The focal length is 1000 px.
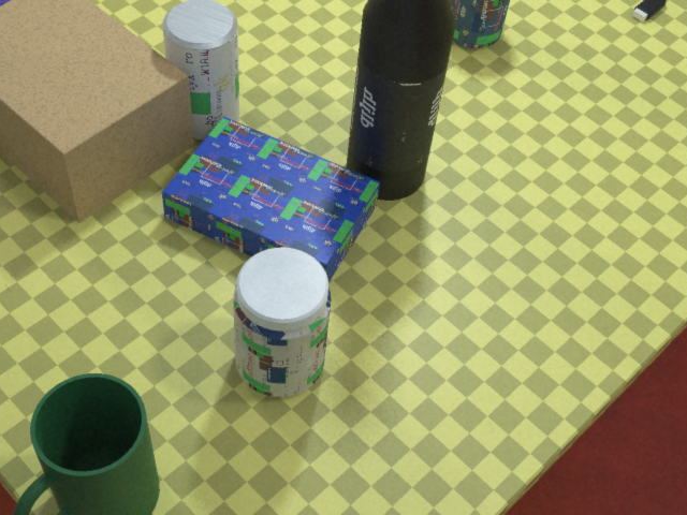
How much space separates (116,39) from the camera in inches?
35.48

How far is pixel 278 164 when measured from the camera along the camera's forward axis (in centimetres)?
90.0

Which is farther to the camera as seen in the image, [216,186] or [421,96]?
[216,186]

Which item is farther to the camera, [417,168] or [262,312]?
[417,168]

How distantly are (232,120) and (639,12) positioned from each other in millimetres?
489

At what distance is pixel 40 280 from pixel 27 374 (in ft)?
0.301

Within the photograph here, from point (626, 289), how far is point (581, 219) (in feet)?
0.274

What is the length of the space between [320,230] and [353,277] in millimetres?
53

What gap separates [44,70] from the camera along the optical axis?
0.872 m

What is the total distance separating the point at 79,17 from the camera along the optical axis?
915mm

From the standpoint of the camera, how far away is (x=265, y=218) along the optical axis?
2.830ft

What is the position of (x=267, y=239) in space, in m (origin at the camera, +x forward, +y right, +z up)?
(0.850, -0.064, 0.015)

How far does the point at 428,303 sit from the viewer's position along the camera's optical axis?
86.7 cm

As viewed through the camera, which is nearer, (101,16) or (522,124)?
(101,16)

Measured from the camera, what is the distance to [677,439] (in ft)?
5.483

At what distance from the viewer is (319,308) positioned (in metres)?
0.723

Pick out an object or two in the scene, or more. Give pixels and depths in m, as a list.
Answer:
- box [269, 196]: 0.877 m
- jar [281, 321]: 0.712 m
- plug [647, 9]: 1.106 m

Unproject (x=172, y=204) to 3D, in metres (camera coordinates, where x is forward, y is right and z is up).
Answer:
(0.879, -0.151, 0.047)
